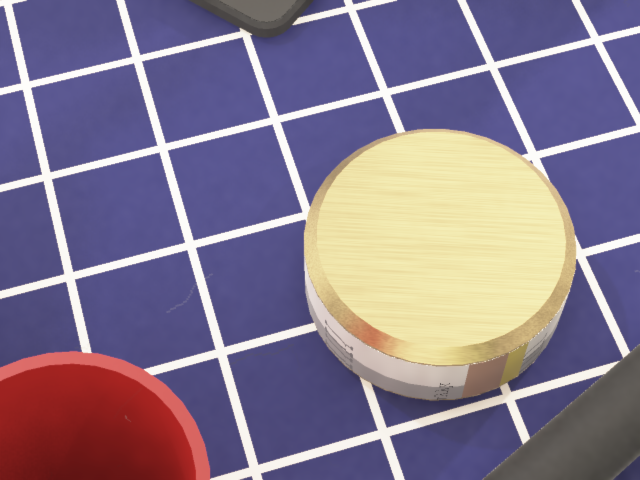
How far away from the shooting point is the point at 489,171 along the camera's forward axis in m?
0.40

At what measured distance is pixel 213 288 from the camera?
41.5cm

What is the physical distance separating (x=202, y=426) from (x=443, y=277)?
89mm

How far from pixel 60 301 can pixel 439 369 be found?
131 millimetres

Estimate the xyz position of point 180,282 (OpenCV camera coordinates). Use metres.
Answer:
(-0.047, 0.014, 0.416)

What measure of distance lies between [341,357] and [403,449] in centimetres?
3.5

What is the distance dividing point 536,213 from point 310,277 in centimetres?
7.4

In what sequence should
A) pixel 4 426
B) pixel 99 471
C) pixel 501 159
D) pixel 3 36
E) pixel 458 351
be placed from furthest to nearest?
1. pixel 3 36
2. pixel 501 159
3. pixel 458 351
4. pixel 99 471
5. pixel 4 426

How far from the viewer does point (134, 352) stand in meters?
0.40

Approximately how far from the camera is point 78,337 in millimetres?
406

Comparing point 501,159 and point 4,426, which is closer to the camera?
point 4,426

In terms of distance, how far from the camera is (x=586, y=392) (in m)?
0.38

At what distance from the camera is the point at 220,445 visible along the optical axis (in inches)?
15.25

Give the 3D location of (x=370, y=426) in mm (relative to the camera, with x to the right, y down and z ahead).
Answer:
(16, 59, 390)

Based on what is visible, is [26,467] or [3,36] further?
[3,36]

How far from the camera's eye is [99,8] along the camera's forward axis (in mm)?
476

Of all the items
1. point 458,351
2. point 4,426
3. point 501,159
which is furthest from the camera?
point 501,159

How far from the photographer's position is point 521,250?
0.38m

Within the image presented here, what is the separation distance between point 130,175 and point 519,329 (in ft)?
0.50

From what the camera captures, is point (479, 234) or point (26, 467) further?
point (479, 234)

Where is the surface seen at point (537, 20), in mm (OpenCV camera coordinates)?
(83, -83, 471)

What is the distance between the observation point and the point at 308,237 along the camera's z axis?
38.7cm
